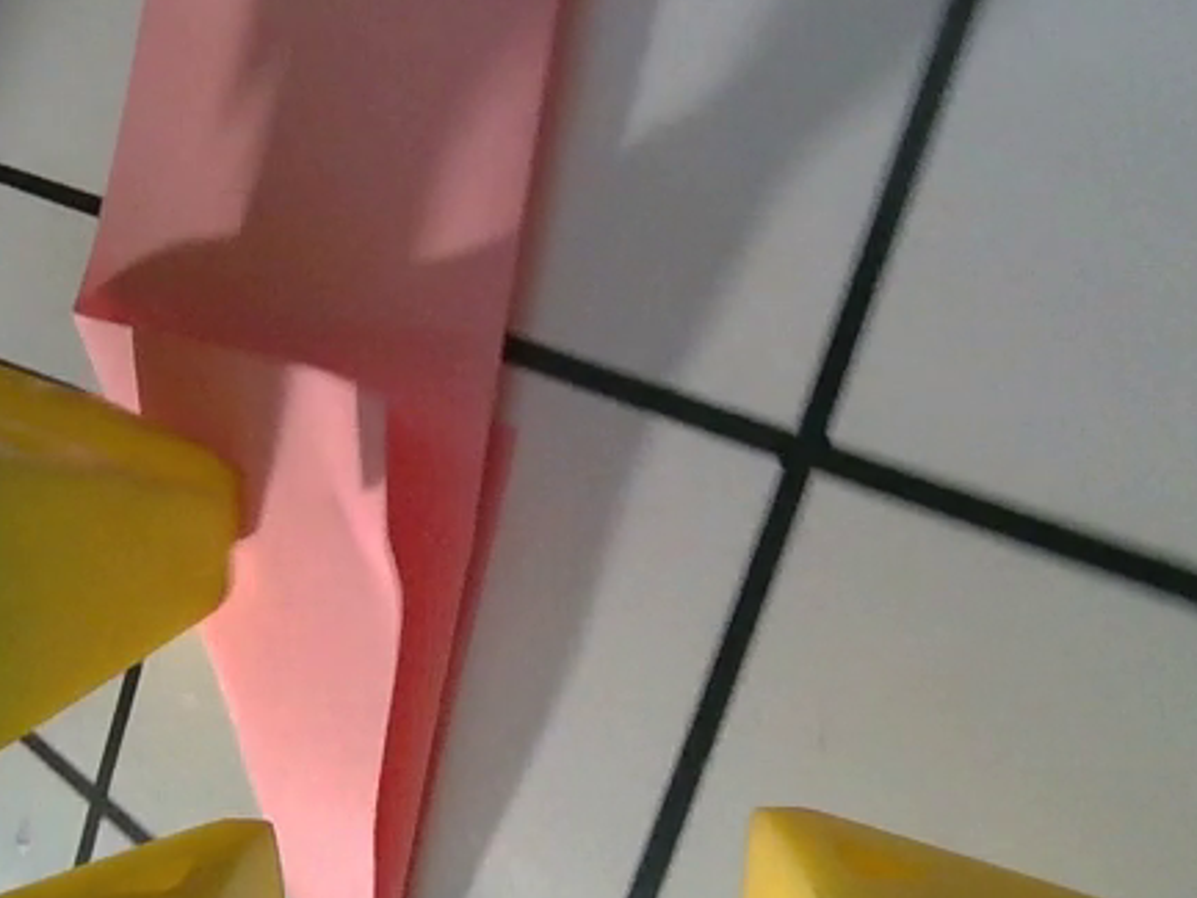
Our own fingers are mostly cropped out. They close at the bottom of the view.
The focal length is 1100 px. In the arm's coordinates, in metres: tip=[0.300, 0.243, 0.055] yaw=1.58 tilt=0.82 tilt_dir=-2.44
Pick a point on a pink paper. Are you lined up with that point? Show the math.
Pink paper: pixel (297, 291)
Going straight down, the gripper lands at: (716, 799)
Gap right in the image ≈ -0.065 m
Gap up in the image ≈ 0.074 m
Image right, in the arm's axes = (cos(yaw), sin(yaw)) = (cos(1.58), sin(1.58)) = (-0.009, 1.000)
Image up, in the arm's axes = (-sin(yaw), cos(yaw)) = (-1.000, -0.009)
Move = gap right × image right + gap up × image up = -0.065 × (-0.009, 1.000) + 0.074 × (-1.000, -0.009) = (-0.073, -0.066) m
Target = tip + move = (0.300, 0.243) + (-0.073, -0.066) = (0.227, 0.177) m
Length of the move = √((-0.073)² + (-0.066)²) = 0.098 m
Lined up (within 0.02 m)? 0.098 ≥ 0.02, so no
